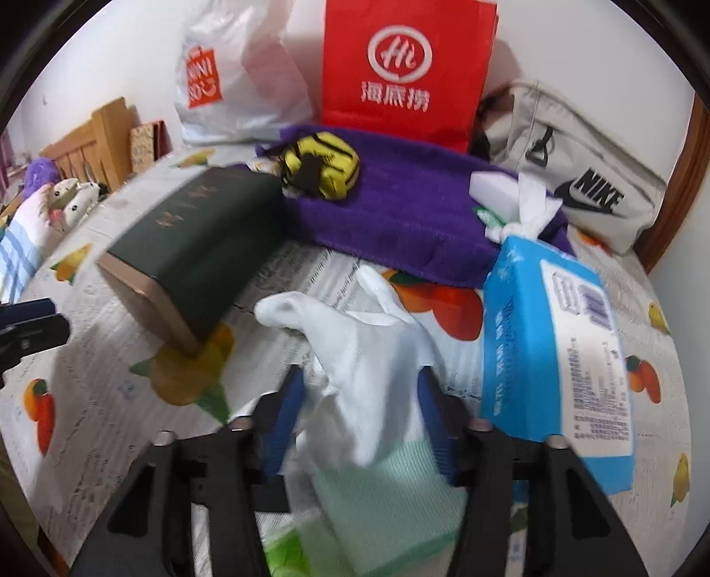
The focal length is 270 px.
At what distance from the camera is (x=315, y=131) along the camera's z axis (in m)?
0.314

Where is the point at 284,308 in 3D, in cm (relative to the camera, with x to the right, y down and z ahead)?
(-4.0, 0.4, 13.9)

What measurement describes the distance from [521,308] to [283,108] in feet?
1.316

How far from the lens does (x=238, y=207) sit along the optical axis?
5.64 inches

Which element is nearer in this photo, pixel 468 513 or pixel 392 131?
pixel 468 513

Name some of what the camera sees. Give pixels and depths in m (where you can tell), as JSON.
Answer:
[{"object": "purple towel", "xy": [413, 222]}, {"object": "blue tissue pack", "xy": [555, 351], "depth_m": 0.102}, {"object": "white glove", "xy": [355, 355], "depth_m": 0.114}, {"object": "crumpled white cloth", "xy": [533, 209], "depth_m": 0.207}, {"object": "white sponge block", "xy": [493, 187], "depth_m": 0.247}, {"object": "yellow pouch", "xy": [324, 167], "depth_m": 0.232}]

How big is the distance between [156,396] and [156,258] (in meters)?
0.083

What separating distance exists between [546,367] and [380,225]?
135 millimetres

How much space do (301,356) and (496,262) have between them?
143 millimetres

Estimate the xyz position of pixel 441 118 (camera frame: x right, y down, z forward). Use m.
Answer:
(0.108, -0.246, 0.295)

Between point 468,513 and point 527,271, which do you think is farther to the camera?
point 527,271

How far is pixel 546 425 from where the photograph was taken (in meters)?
0.082

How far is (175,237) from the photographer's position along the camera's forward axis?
12.0 cm

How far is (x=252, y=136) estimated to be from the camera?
34.0cm

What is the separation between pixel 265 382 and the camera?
0.142m

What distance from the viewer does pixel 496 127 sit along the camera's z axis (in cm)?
29.8

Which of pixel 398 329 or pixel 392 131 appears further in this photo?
pixel 392 131

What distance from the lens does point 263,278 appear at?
189 mm
